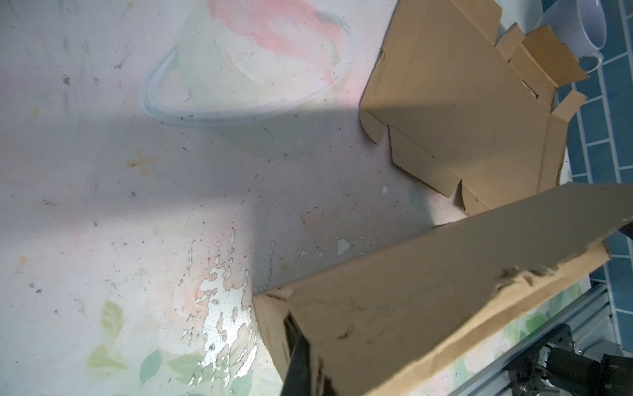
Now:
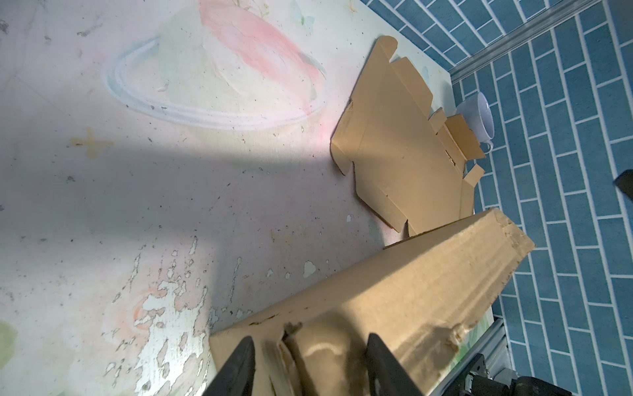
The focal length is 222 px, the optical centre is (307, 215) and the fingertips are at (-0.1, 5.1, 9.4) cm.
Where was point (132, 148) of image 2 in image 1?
[172, 159]
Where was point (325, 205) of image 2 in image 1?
[356, 180]
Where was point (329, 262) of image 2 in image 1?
[364, 237]
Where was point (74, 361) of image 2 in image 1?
[160, 329]
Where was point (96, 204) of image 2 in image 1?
[154, 211]
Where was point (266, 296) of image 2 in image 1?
[302, 274]
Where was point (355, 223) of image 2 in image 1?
[393, 194]
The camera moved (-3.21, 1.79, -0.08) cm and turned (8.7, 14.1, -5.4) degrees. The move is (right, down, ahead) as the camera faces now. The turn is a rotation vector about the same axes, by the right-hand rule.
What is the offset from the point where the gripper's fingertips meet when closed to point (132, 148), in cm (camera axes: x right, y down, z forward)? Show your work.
In image 1: (172, 159)
Lens distortion: small
With the camera's turn undone = (172, 159) rotated by (-8.7, -14.1, 5.4) degrees = (95, 169)
Parallax in x = 95 − 132 = -37 px
Pixels from centre = 95 − 307 = -212 px
Depth = (focal length × move right − pixels from centre × move ahead) / parallax = (222 × (-3.21) − (-212) × (-0.08)) / (-37) = (-712.62 − 16.96) / (-37) = -729.58 / (-37) = 19.7 cm
Right of the camera ≈ -15.6 cm
Down from the camera ≈ -5.6 cm
From the fingertips = (right, down, depth) − fingertips = (-15.6, -5.6, 19.7) − (-0.1, 5.1, 9.4) = (-15.5, -10.7, 10.3) cm
If I closed now, would that point be between the fingertips? no
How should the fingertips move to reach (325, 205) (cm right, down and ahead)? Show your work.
In image 1: (356, 180)
Lens distortion: small
With the camera's turn undone = (356, 180) rotated by (-8.7, -14.1, 5.4) degrees = (302, 217)
Parallax in x = 302 − 325 = -23 px
Pixels from centre = 302 − 307 = -5 px
Depth = (focal length × move right − pixels from centre × move ahead) / parallax = (222 × (-3.21) − (-5) × (-0.08)) / (-23) = (-712.62 − 0.4) / (-23) = -713.02 / (-23) = 31.0 cm
Right of the camera = (x − centre x) × depth / focal length = (325 − 307) × 31.0 / 222 = 2.5 cm
Down from the camera = (y − centre y) × depth / focal length = (205 − 215) × 31.0 / 222 = -1.4 cm
From the fingertips = (right, down, depth) − fingertips = (2.5, -1.4, 31.0) − (-0.1, 5.1, 9.4) = (2.6, -6.5, 21.6) cm
If I closed now, would that point be between the fingertips? no
